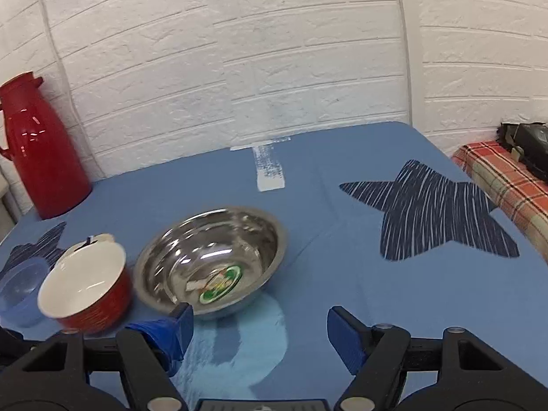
Does the steel bowl located at (216, 257) span less than 6 cm in width?
no
Getting the plaid cloth located at (532, 203) to the steel bowl located at (216, 257) means moving it which way on screen, right or left?
left
To reach the plaid cloth located at (532, 203), does the blue bowl located at (17, 285) need to go left or right, judging by the image?
right
As seen in the frame, should the red thermos jug located at (42, 152) be carried up or down to reach the blue bowl located at (17, 285)?
down
